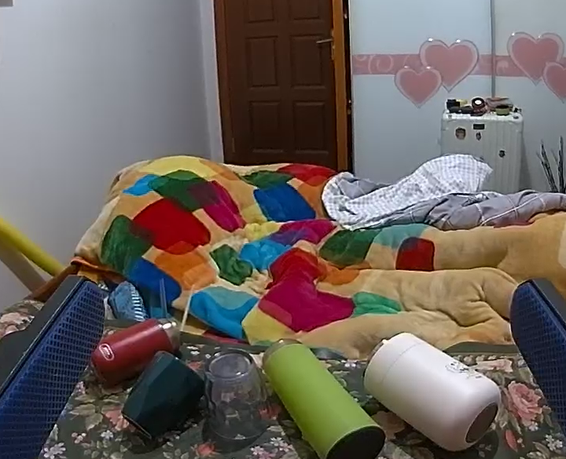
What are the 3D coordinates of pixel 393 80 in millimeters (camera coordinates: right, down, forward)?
(538, -718, 2243)

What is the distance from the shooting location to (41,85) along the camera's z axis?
1687mm

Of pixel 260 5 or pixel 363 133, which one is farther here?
pixel 260 5

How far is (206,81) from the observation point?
10.323 ft

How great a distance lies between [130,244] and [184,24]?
7.235ft

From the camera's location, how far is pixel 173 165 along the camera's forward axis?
4.279 feet

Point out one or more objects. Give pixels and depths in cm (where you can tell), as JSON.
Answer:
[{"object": "dark green faceted cup", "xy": [157, 394], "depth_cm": 50.2}, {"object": "lime green cylindrical bottle", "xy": [321, 406], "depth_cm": 46.7}, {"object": "clear glass cup", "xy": [234, 398]}]

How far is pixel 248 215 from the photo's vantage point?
1.241 m

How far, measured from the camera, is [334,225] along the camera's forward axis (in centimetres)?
115.4

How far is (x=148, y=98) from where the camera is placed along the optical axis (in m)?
2.513

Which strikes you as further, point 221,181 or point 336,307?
point 221,181

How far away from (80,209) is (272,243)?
4.077ft

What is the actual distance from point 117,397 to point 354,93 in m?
2.041

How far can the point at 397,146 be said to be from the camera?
7.718 feet

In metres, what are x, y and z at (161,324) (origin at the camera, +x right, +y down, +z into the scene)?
(-0.161, 0.130, 0.630)

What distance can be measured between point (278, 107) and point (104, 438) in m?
2.782

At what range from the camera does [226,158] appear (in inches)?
131.19

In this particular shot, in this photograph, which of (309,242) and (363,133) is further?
(363,133)
